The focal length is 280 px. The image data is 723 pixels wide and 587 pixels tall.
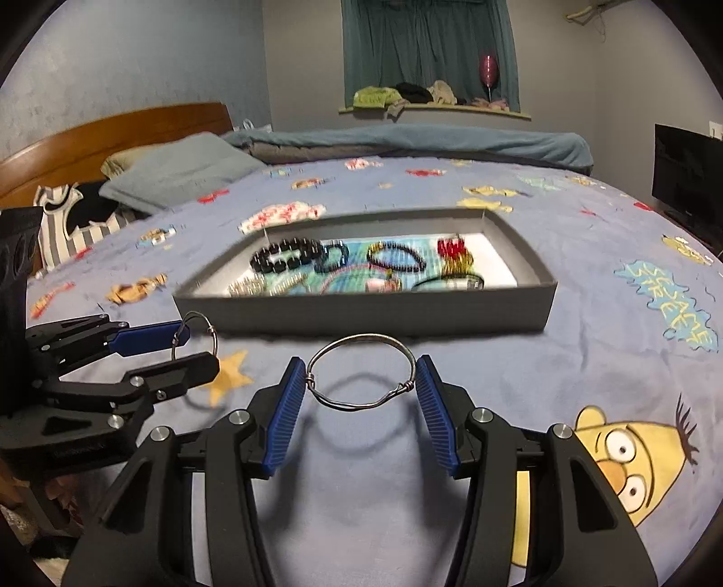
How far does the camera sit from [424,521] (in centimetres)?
8.7

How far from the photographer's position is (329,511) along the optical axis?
0.319 feet

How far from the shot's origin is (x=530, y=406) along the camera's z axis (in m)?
0.116

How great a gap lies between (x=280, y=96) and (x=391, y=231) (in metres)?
2.503

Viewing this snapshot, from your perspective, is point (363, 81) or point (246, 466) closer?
point (246, 466)

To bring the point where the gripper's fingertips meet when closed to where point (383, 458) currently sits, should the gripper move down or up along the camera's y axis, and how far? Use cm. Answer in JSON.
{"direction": "down", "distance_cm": 3.9}

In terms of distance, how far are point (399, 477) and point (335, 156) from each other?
124.9 centimetres

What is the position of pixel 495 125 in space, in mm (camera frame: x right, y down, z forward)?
(1130, -1401, 1764)

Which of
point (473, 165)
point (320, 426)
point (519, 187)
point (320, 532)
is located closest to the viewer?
point (320, 532)

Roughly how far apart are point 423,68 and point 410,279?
2.907 meters

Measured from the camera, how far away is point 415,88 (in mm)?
1869

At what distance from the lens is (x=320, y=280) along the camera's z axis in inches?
10.36

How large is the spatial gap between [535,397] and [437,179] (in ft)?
2.081

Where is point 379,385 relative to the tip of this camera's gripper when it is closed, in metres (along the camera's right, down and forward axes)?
(0.011, 0.012, 0.017)

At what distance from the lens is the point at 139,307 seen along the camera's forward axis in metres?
0.247

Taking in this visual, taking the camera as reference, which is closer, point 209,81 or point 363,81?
point 209,81

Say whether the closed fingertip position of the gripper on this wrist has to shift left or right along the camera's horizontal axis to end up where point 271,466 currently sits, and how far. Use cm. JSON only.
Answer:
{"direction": "left", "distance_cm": 2.5}

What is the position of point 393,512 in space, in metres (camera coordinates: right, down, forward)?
(0.015, 0.094, 0.093)

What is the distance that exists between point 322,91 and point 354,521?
2.617 m

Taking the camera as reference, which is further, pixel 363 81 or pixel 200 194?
pixel 363 81

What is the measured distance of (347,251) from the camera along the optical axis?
0.312m

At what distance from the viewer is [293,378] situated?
102mm

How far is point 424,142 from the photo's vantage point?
1.046 meters

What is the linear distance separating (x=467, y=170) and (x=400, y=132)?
0.473 metres

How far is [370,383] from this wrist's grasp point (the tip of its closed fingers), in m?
0.023

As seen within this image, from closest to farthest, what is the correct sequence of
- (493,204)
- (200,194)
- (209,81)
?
(493,204) → (200,194) → (209,81)

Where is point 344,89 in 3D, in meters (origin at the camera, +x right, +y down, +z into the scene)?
(-0.116, -1.744, 1.873)
